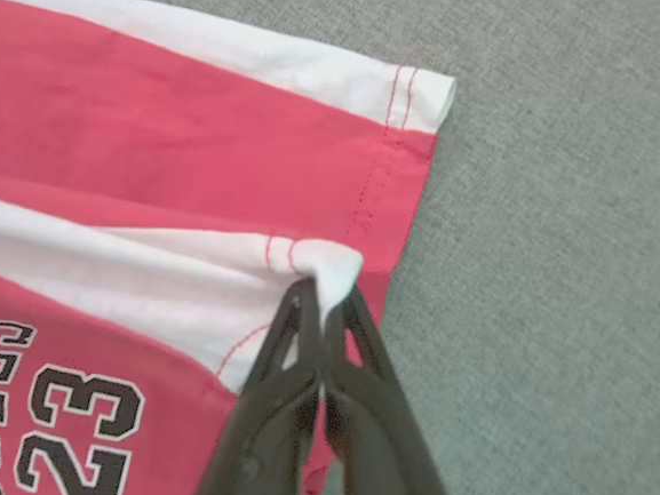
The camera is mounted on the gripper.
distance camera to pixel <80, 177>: 0.184 m
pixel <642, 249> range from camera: 0.204 m
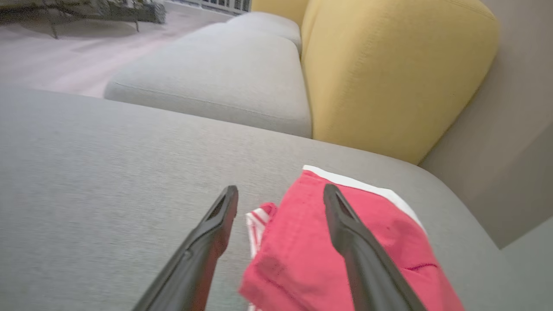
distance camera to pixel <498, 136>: 0.399 m
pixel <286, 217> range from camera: 0.176 m
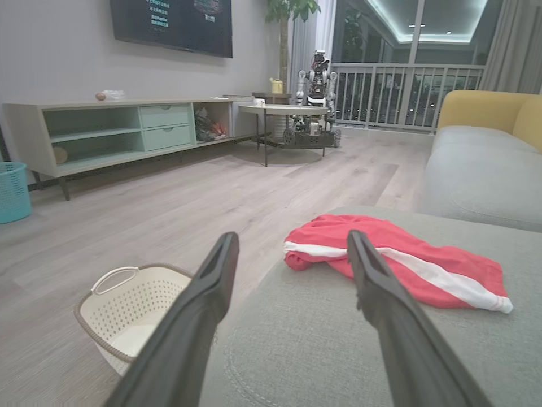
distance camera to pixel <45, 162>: 1.522 m
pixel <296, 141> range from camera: 3.121 m
